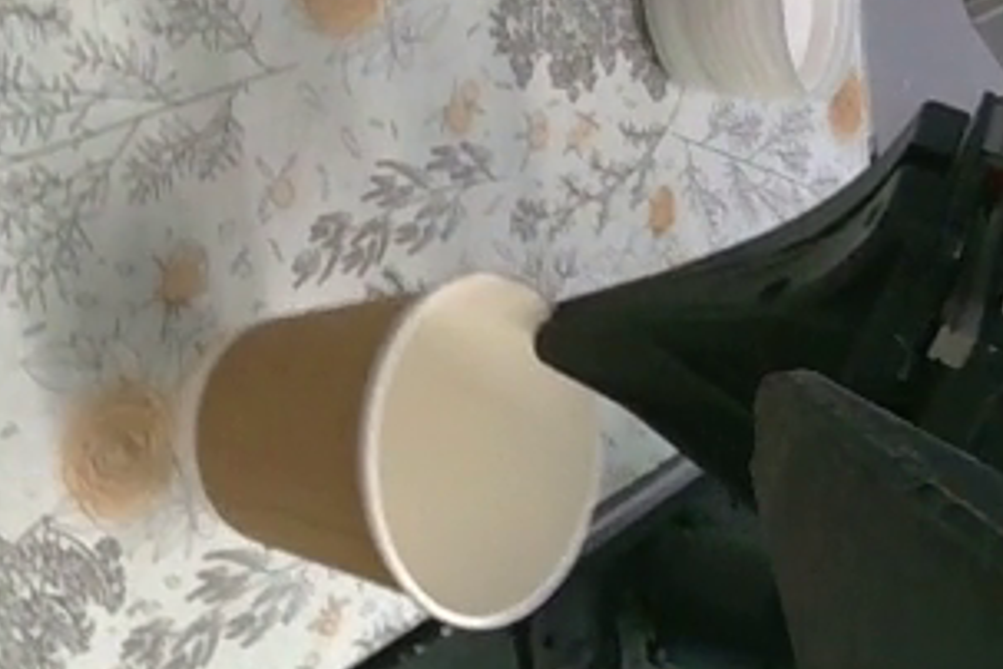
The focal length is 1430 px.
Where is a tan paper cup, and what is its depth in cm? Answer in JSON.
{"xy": [392, 442], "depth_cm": 35.5}
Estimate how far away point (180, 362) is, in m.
0.43
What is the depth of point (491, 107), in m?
0.53
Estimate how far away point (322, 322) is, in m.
0.38
